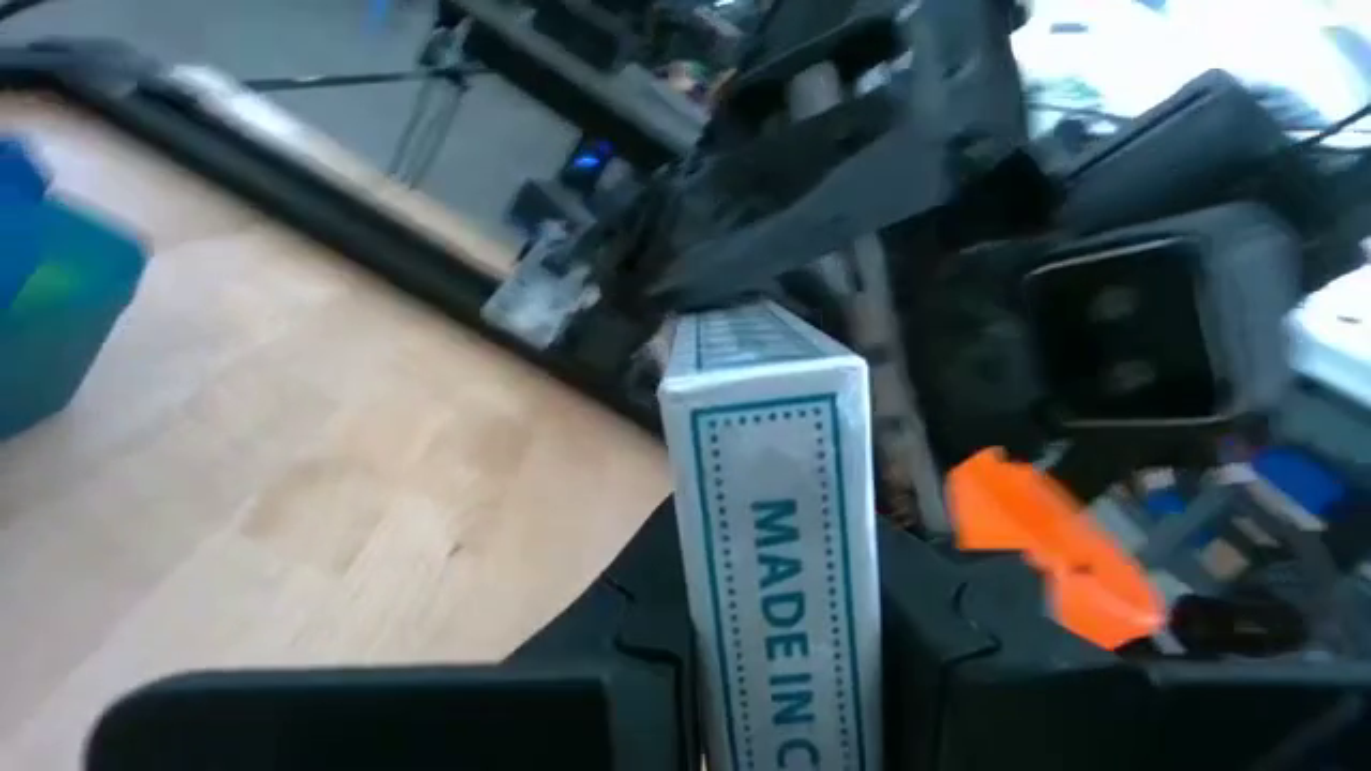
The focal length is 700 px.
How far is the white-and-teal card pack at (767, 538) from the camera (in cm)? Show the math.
Actual size ~ 1.8 cm
Opposite edges: (682, 543), (872, 533)
Size in pixels = sqrt((872 - 682)**2 + (543 - 533)**2) = 190 px
Distance from the camera = focal length * actual size / size in pixels = 700 * 1.8 / 190 = 6.6 cm
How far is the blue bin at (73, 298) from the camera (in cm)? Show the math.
Actual size ~ 7.7 cm
Opposite edges: (21, 431), (96, 219)
Size in pixels = sqrt((96 - 21)**2 + (431 - 219)**2) = 225 px
Distance from the camera = focal length * actual size / size in pixels = 700 * 7.7 / 225 = 24.0 cm
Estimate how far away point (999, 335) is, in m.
0.179
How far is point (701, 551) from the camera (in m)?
0.063
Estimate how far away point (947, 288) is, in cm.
18.0
